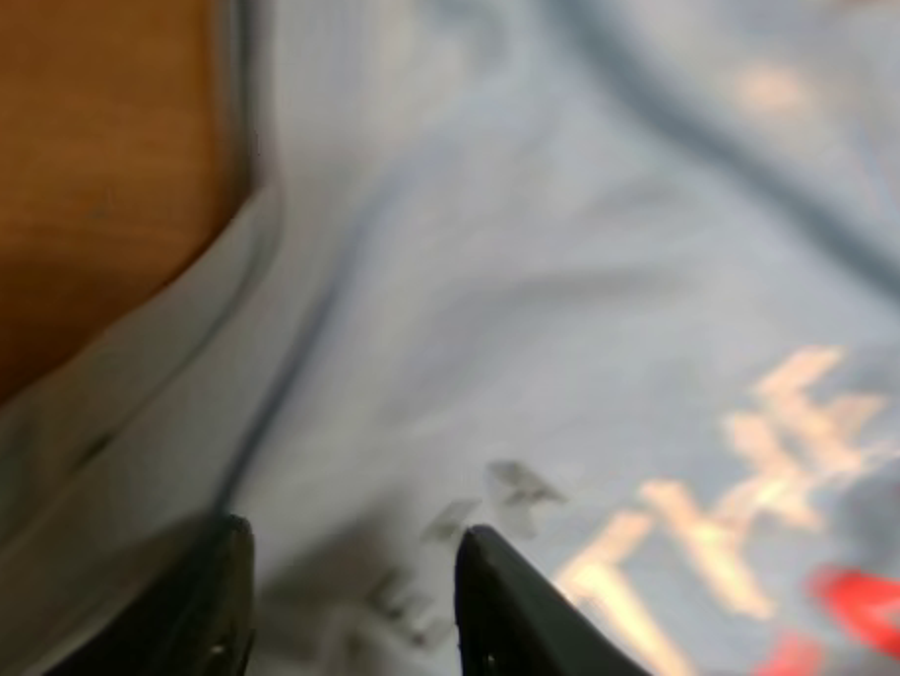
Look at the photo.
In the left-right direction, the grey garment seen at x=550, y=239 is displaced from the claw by 0.043 meters right.
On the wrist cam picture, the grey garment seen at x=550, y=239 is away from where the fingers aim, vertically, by 0.027 meters up.
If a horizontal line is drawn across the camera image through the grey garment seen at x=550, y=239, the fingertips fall below it.
